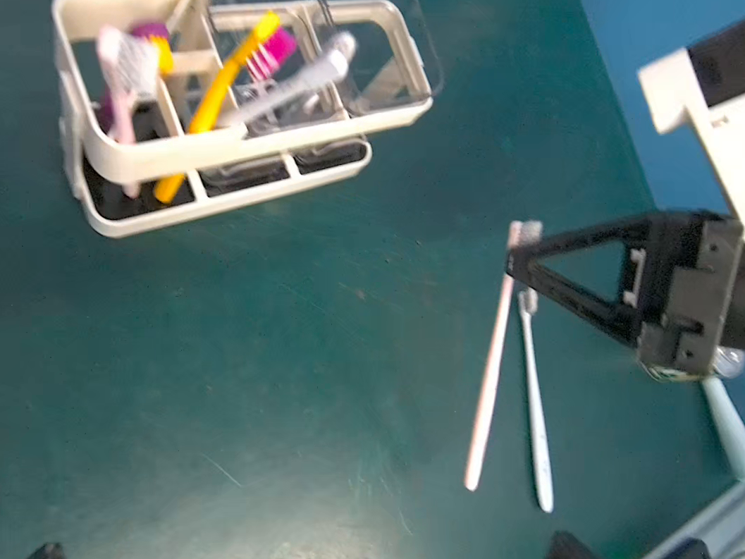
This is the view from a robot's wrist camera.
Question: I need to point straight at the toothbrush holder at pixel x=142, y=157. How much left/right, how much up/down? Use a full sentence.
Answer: Lining the jaws up with the toothbrush holder at pixel x=142, y=157 requires a translation of 8 cm to the left and 4 cm up.

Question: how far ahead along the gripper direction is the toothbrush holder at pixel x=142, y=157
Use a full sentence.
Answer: Depth-wise, along the approach, the toothbrush holder at pixel x=142, y=157 lies in front of the fingers by 16 cm.

